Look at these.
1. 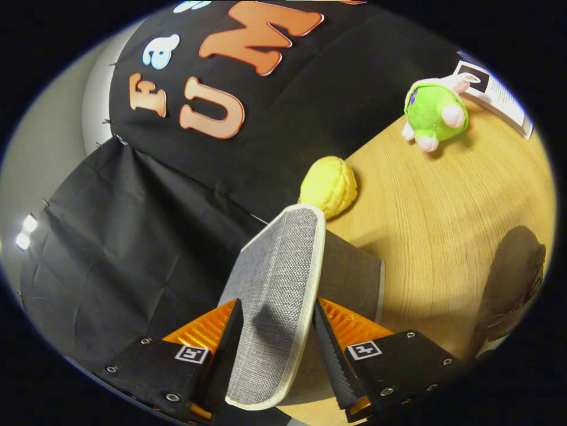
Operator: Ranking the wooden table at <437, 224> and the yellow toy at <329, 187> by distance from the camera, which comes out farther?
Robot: yellow toy
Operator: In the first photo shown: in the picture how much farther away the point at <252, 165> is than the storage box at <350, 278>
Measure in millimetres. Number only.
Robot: 625
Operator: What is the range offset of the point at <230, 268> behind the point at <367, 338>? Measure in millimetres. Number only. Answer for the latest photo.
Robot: 750
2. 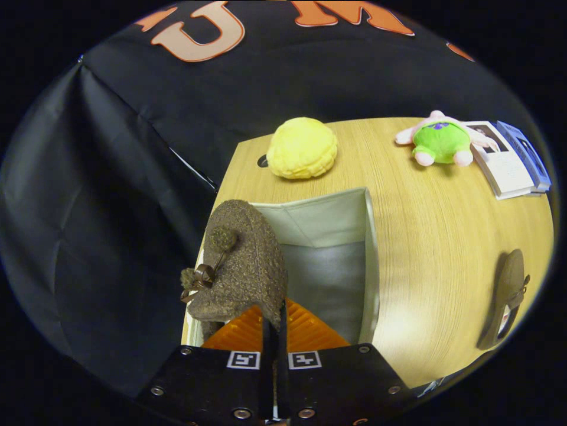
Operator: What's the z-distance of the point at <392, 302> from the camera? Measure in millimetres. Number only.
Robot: 241
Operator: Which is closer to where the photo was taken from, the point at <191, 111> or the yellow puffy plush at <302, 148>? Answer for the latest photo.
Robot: yellow puffy plush at <302, 148>
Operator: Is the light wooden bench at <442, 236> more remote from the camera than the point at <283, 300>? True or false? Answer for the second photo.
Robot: True
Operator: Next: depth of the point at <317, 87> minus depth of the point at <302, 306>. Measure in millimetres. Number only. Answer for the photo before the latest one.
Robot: 350
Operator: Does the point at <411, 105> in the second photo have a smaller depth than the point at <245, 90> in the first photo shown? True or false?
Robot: True
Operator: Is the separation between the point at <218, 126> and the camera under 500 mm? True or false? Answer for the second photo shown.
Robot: False
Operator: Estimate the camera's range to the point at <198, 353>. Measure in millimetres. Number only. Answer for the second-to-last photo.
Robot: 57
